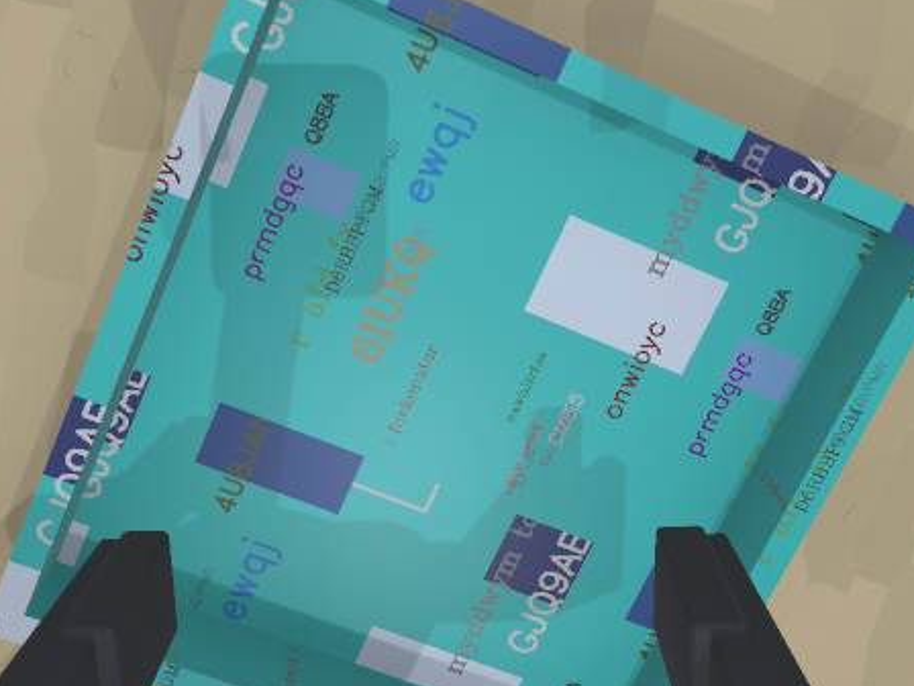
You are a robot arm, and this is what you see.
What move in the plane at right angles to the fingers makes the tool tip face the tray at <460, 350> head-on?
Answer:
right 0.6 cm, up 0.1 cm
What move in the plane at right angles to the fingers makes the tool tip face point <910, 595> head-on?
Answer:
right 13.1 cm, down 7.4 cm
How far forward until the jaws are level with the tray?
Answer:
9.2 cm
